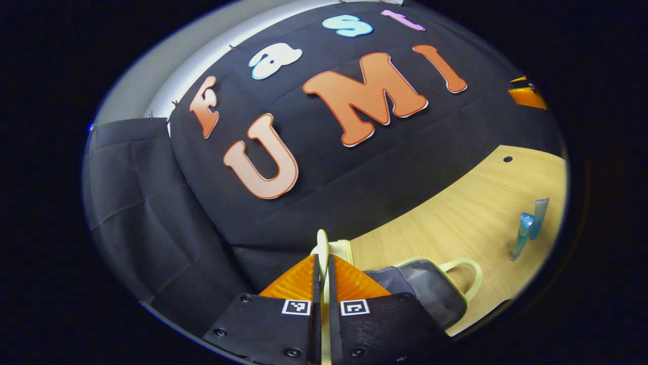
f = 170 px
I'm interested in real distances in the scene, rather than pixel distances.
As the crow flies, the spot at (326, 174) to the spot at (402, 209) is 38 cm.
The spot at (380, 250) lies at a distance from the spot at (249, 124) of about 78 cm.
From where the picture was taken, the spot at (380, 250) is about 56 cm away.
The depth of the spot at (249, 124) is 58 cm.
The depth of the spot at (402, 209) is 66 cm.
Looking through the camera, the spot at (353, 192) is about 64 cm away.
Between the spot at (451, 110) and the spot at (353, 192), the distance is 60 cm.
